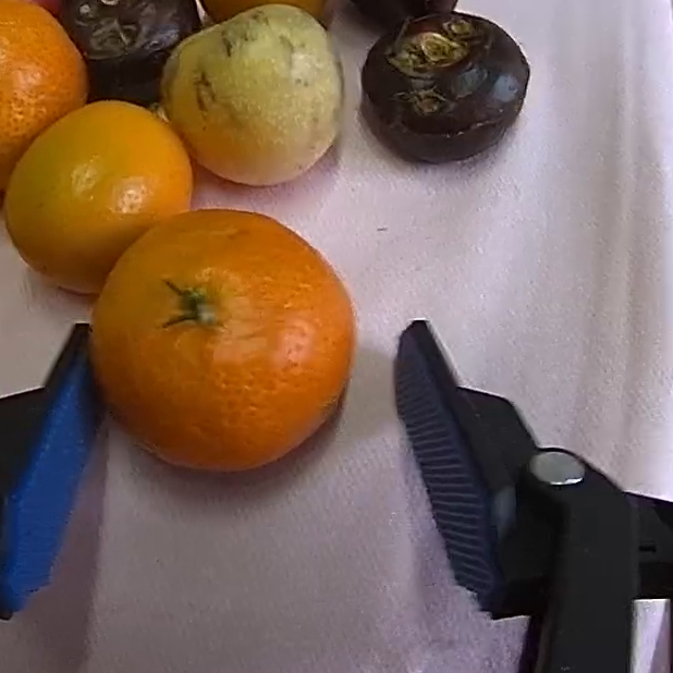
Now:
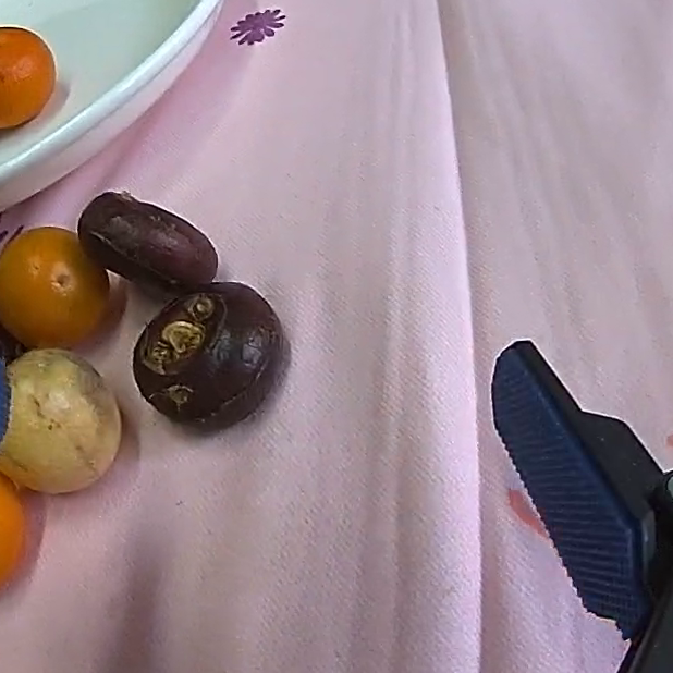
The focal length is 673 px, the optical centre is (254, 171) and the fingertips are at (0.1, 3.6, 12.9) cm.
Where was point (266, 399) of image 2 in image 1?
[496, 146]
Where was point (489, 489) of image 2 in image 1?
out of view
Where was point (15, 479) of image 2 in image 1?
[202, 147]
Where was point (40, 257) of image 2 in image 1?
out of view
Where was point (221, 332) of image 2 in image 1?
[477, 59]
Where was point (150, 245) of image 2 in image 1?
out of view
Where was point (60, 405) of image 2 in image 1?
[313, 61]
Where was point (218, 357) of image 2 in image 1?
[468, 82]
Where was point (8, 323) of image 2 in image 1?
out of view
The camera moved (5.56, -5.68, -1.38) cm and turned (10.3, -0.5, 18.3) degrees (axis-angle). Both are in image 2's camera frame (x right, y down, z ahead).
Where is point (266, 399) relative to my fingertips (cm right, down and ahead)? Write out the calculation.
In image 1: (496, 146)
Lens distortion: small
Corrected for the turn = (496, 146) rotated by (-10.3, 0.5, -18.3) degrees = (501, 189)
Disparity in x = 501 - 266 = 235 px
Pixels from centre = 501 - 254 = 247 px
Depth = (focal length * move right - pixels from centre * move ahead) / disparity = (673 * 5.56 - 247 * (-1.38)) / 235 = (3741.88 - (-340.86)) / 235 = 4082.74 / 235 = 17.4 cm
Right of the camera: about 0.3 cm
Down from the camera: about 6.2 cm
Offset = (right, down, depth) - fingertips = (0.3, 6.2, 17.4) - (0.1, 3.6, 12.9) = (0.2, 2.6, 4.5) cm
Between the fingers? no
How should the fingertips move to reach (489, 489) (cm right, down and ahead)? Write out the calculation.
In image 1: out of view, so can't triangulate
Depth by eye: about 13.1 cm
Right of the camera: about 5.2 cm
Down from the camera: about 7.1 cm
Offset = (right, down, depth) - fingertips = (5.2, 7.1, 13.1) - (0.1, 3.6, 12.9) = (5.1, 3.5, 0.2) cm
Between the fingers? no
